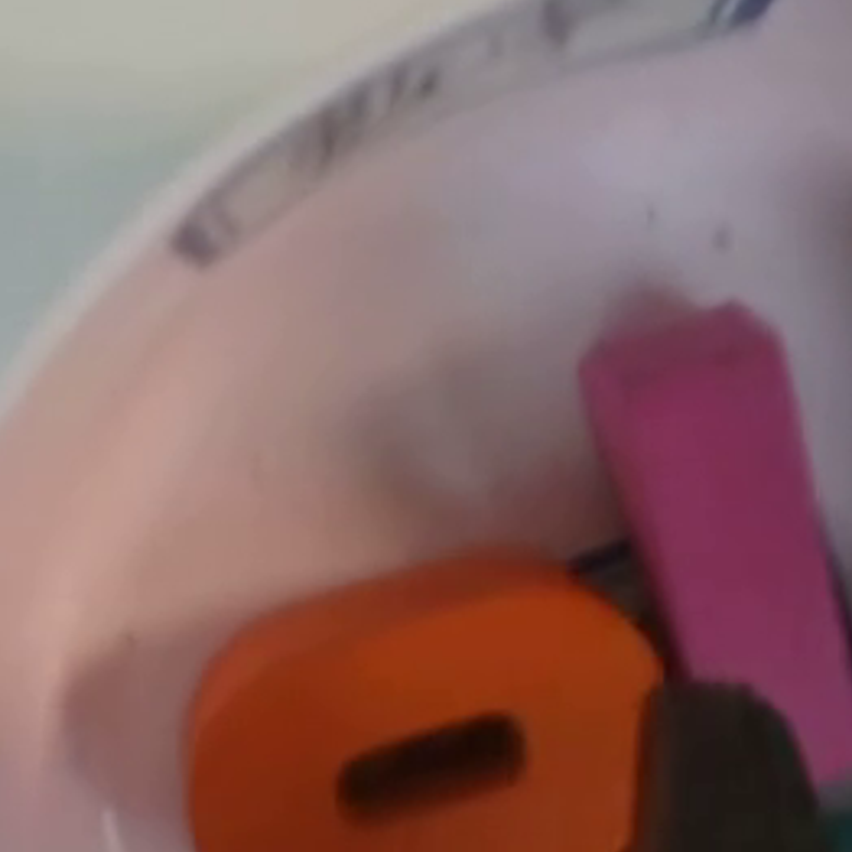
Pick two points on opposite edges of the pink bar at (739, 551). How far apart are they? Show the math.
True span ≈ 1.4 cm
Opposite edges: (647, 577), (823, 529)
Span in the image = √((823 - 647)² + (577 - 529)²) = 182 px
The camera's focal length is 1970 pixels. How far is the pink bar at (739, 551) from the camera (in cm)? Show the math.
Depth = focal length × true span / span in the image = 1970 × 1.4 / 182 = 15.2 cm
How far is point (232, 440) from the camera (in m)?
0.15
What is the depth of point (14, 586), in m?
0.15
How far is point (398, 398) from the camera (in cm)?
15.6
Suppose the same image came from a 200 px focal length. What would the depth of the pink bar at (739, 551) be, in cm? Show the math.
Depth = focal length × true span / span in the image = 200 × 1.4 / 182 = 1.5 cm
